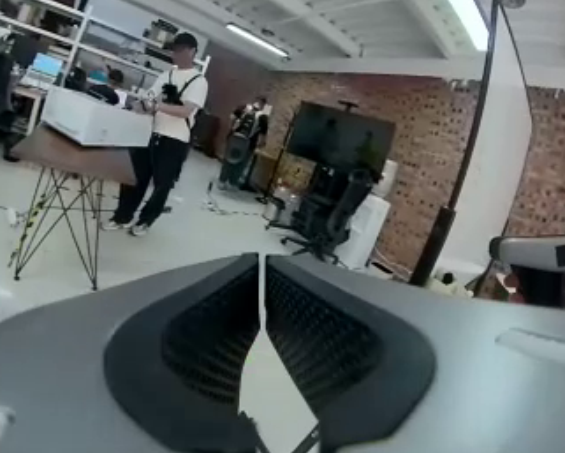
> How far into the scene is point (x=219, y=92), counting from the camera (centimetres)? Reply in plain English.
The distance between the lens and point (x=219, y=92) is 474 centimetres.
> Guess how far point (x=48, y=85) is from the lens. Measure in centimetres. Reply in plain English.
Looking through the camera, point (x=48, y=85) is about 203 centimetres away.
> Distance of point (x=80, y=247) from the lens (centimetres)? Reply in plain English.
From the viewpoint of this photo, point (x=80, y=247) is 160 centimetres away.
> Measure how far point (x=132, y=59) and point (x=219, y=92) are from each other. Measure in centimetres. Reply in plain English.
The real-world distance between point (x=132, y=59) and point (x=219, y=92) is approximately 206 centimetres.
